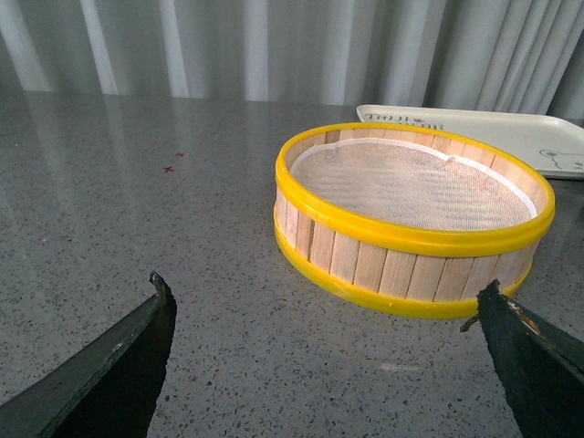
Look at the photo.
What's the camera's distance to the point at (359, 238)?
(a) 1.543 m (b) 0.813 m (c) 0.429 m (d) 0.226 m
(d) 0.226 m
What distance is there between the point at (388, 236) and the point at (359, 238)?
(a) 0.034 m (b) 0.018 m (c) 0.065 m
(b) 0.018 m
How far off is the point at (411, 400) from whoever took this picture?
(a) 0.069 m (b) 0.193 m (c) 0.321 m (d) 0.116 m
(b) 0.193 m
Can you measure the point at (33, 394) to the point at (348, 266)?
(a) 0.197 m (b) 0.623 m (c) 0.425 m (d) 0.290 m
(a) 0.197 m
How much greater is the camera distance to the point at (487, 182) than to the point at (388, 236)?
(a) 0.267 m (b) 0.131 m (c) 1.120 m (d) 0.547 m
(b) 0.131 m
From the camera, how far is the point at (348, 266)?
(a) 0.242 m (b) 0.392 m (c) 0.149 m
(a) 0.242 m
